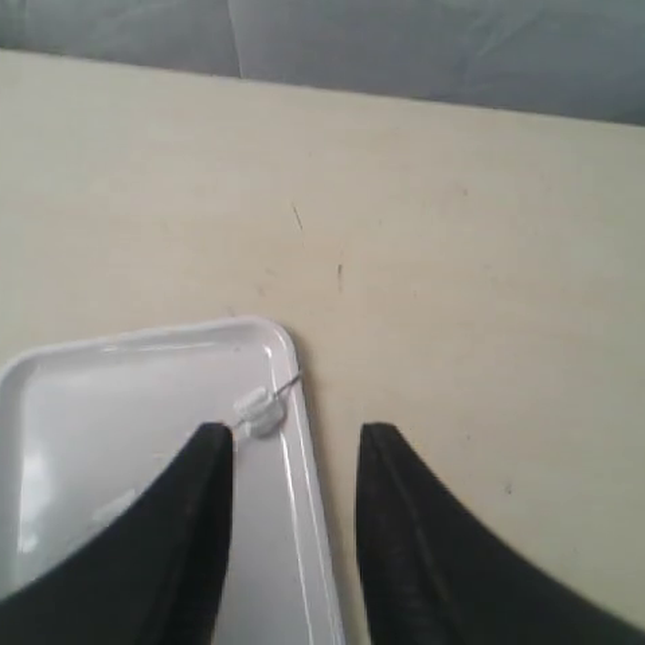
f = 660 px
With respect to the gripper tips, the lateral displacement of the tray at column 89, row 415 is 5.2 inches left.
The depth of the tray is 16.8 inches.
